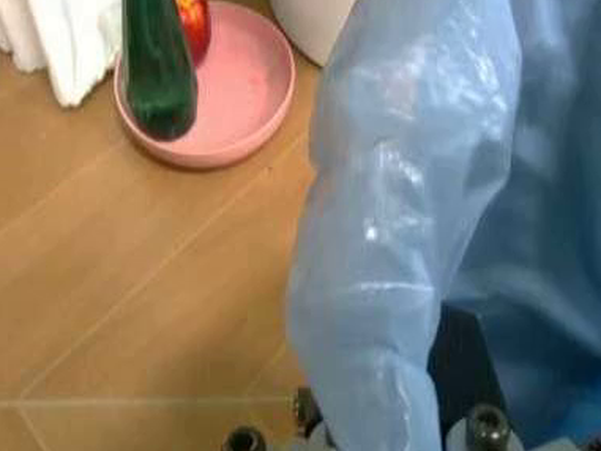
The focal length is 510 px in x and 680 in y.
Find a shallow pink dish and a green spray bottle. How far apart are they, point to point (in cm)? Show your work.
Shallow pink dish: pixel (231, 96), depth ≈ 62.0 cm
Green spray bottle: pixel (155, 43), depth ≈ 52.0 cm
Difference across the image ≈ 5.7 cm
Depth difference = 62.0 - 52.0 = 10.0 cm
Total distance = √(difference across the image² + depth difference²) = √(5.7² + 10.0²) = 11.5 cm
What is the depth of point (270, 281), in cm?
52.0
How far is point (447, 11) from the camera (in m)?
0.10
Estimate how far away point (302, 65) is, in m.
0.66
